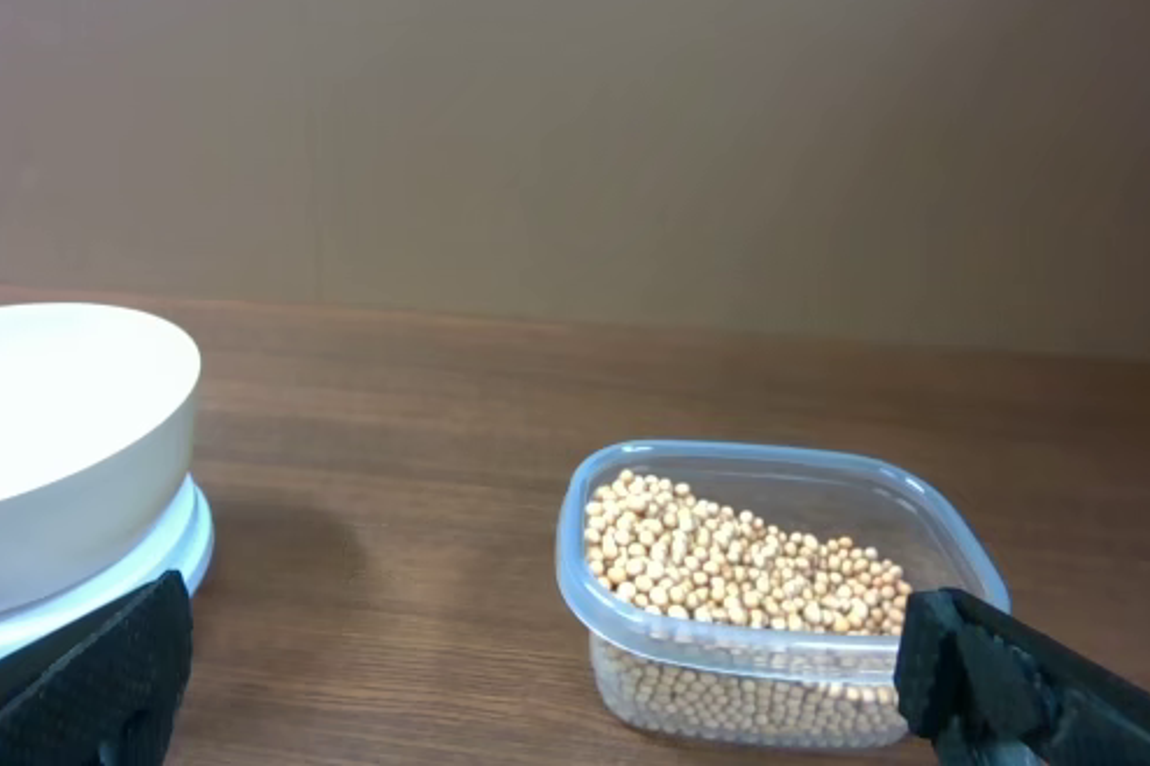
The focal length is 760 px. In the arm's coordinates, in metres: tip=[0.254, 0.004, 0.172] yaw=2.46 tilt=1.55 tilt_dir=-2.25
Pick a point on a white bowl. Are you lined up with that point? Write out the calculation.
White bowl: at (10, 408)
Going straight down, the gripper lands: below the image
Error right in the image ≈ -0.260 m
Error up in the image ≈ 0.240 m
Image right, in the arm's axes = (cos(yaw), sin(yaw)) = (cos(2.46), sin(2.46)) = (-0.777, 0.630)
Image up, in the arm's axes = (-sin(yaw), cos(yaw)) = (-0.630, -0.777)
Move = error right × image right + error up × image up = -0.260 × (-0.777, 0.630) + 0.240 × (-0.630, -0.777) = (0.051, -0.350) m
New position = tip + move = (0.254, 0.004) + (0.051, -0.350) = (0.305, -0.346) m
Distance to move = √(0.051² + (-0.350)²) = 0.354 m
Lined up (within 0.02 m)? 0.354 ≥ 0.02, so no
